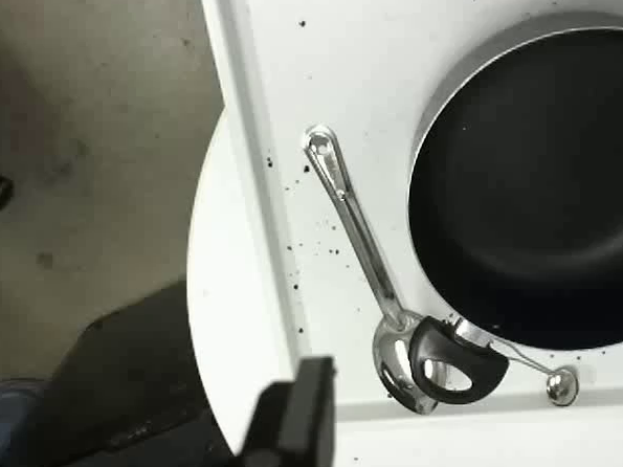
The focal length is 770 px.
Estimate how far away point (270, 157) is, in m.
0.662
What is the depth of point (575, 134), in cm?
63.1
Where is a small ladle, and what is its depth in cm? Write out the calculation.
Location: (347, 206)
Opposite edges: (329, 129), (422, 413)
Apparent span = √((422 − 329)² + (413 − 129)²) = 299 px
Real span ≈ 28.2 cm
Depth = focal length × real span / apparent span = 770 × 28.2 / 299 = 72.6 cm
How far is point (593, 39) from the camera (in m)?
0.587
